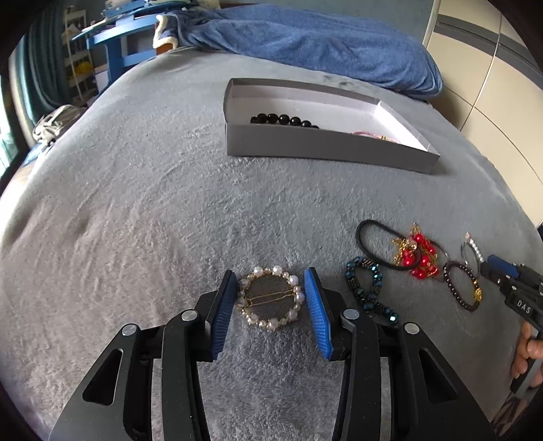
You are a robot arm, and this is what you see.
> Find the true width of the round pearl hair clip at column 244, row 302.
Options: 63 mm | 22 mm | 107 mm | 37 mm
37 mm
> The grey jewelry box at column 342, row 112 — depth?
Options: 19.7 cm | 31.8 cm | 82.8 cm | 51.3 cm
31.8 cm
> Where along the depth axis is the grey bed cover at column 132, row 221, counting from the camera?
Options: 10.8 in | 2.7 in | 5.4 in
5.4 in
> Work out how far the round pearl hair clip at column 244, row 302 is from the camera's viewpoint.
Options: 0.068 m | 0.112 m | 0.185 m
0.112 m
